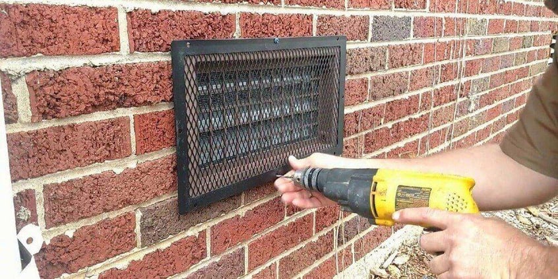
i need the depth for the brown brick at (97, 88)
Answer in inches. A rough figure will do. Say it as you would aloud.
thirty-one inches
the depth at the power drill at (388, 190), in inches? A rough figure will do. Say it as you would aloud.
thirty-five inches
